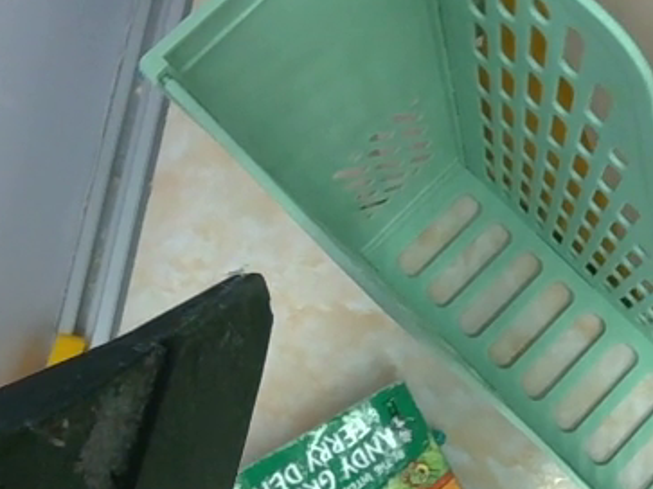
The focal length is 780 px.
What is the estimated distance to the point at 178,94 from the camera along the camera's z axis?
18.5 cm

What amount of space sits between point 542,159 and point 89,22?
0.346m

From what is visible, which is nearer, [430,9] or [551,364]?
[430,9]

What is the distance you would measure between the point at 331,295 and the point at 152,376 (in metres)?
0.342

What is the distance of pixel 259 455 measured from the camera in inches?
17.35

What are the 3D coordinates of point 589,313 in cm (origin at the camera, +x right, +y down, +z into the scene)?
(14.4, 3.9, 41.1)

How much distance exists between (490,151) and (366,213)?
0.240 ft

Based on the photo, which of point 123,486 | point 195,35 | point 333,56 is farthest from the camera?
point 333,56

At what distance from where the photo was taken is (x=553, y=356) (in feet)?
1.350

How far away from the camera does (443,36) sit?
276 mm

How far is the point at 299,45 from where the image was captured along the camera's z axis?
0.224m

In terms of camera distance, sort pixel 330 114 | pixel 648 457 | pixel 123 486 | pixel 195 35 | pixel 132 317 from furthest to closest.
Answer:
pixel 132 317 > pixel 648 457 > pixel 330 114 > pixel 195 35 > pixel 123 486

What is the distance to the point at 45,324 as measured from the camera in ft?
1.712

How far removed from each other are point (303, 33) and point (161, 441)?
0.139 meters

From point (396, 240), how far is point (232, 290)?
12.02 inches

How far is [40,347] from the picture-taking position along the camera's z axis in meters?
0.520

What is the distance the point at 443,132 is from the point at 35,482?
0.318 metres

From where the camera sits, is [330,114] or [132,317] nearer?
[330,114]

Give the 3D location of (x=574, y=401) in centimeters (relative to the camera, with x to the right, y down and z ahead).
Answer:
(13.3, 8.5, 40.6)

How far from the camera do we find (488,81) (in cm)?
27.9

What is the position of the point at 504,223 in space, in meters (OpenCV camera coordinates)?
(0.100, -0.011, 0.428)

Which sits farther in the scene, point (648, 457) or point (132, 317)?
point (132, 317)

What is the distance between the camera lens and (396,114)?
0.321 metres
